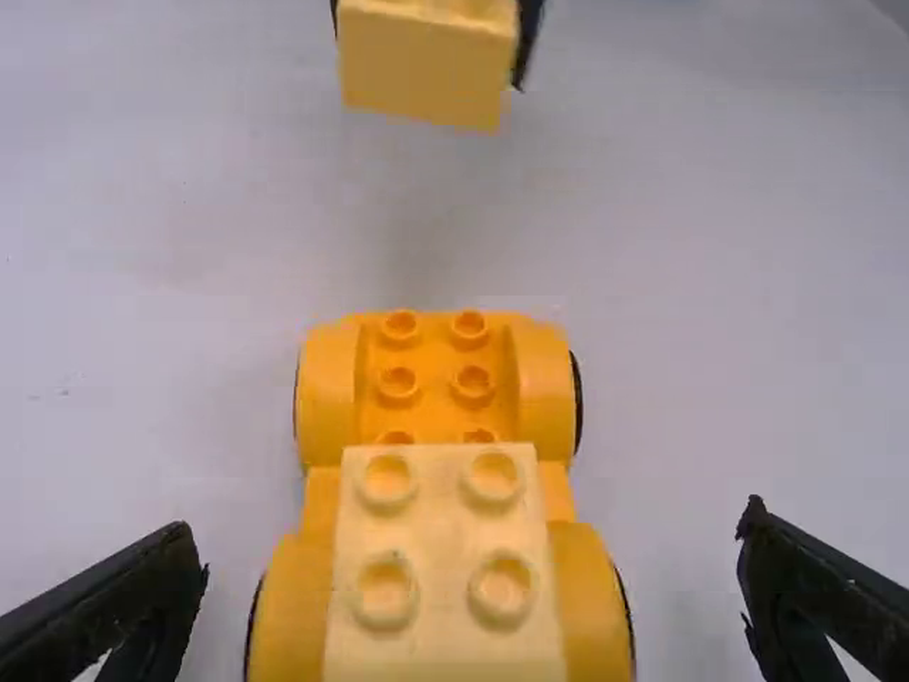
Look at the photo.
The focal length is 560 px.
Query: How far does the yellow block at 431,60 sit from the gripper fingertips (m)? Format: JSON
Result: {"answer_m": 0.089}
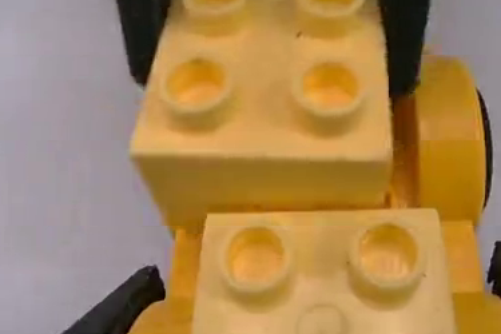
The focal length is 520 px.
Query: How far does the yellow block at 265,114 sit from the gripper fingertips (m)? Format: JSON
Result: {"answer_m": 0.043}
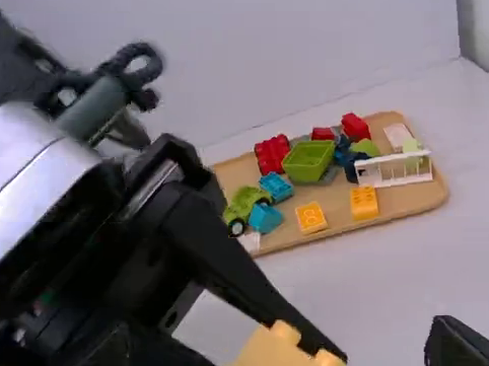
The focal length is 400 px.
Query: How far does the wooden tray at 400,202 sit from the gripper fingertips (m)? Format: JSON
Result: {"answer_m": 0.441}
